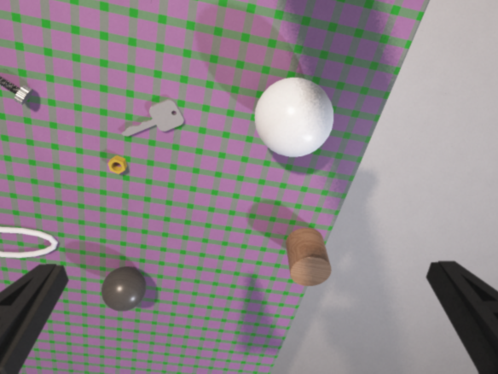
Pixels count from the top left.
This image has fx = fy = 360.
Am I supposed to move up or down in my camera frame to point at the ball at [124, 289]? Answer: I'd say down.
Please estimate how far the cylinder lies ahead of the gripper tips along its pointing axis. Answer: The cylinder: 6 inches.
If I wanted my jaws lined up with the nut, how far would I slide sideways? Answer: 4 inches to the left or so.
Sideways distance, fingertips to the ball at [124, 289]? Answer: Best guess: 5 inches to the left.
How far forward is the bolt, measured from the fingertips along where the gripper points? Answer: I'd say 7 inches.
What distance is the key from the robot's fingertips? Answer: 8 inches away.
